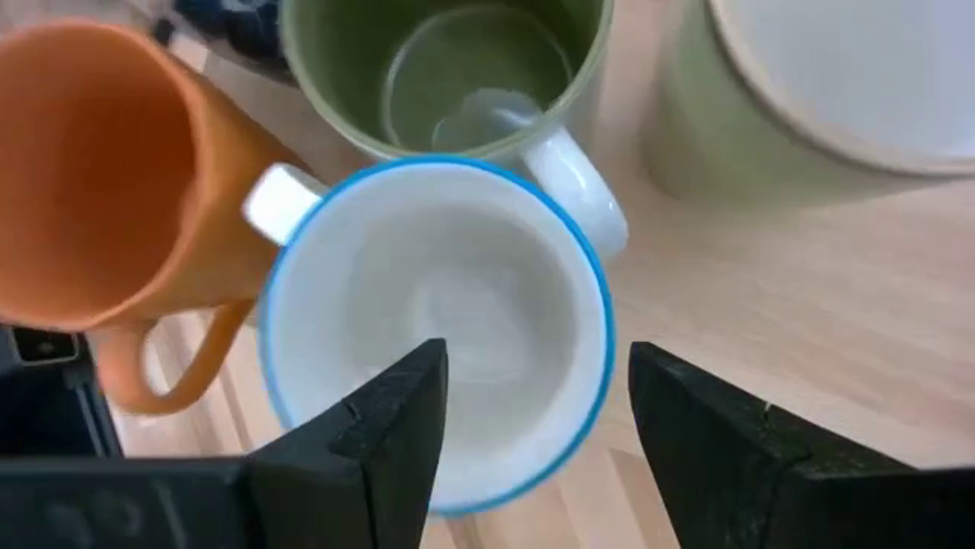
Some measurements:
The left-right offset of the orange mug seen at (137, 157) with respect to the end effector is 5 inches left.
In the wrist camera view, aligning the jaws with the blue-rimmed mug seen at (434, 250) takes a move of 1 inch left and 1 inch up.
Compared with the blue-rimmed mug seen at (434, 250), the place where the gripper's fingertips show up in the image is lower.
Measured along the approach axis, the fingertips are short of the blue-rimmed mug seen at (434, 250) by 1 inch.
